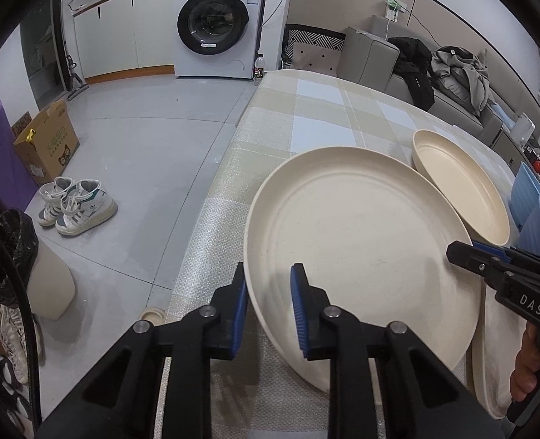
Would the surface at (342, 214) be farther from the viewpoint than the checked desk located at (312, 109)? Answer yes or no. No
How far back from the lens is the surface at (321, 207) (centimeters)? Close to 18.2 cm.
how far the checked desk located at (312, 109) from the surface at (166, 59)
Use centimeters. It comes to 211.9 cm.
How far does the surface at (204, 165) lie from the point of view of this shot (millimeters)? Depth: 1022 mm.
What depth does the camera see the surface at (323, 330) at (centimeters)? The camera is 7.2 cm from the surface at (323, 330).
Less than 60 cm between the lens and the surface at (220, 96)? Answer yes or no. No
